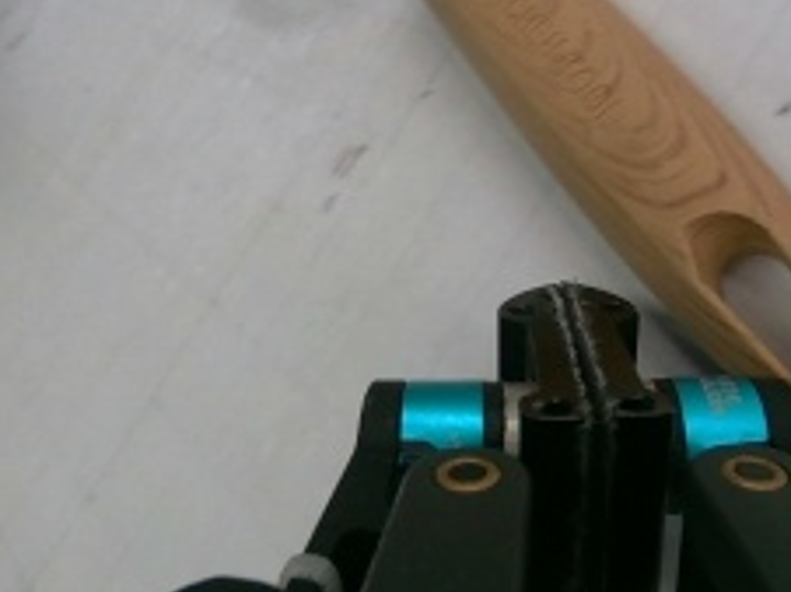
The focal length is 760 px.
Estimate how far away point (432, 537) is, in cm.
6.1
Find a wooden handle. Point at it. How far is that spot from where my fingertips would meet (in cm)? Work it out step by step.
Where the fingertips would meet: at (542, 365), depth ≈ 11.2 cm
Wooden handle: at (691, 208), depth ≈ 9.5 cm
Forward = object depth − fingertip depth = 9.5 − 11.2 = -1.7 cm
Right of the fingertips ≈ 1.7 cm
Down from the fingertips ≈ -2.1 cm
Distance = √(forward² + right² + down²) = √((-1.7)² + 1.7² + (-2.1)²) = 3.2 cm
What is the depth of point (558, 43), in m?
0.110
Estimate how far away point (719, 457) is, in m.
0.070
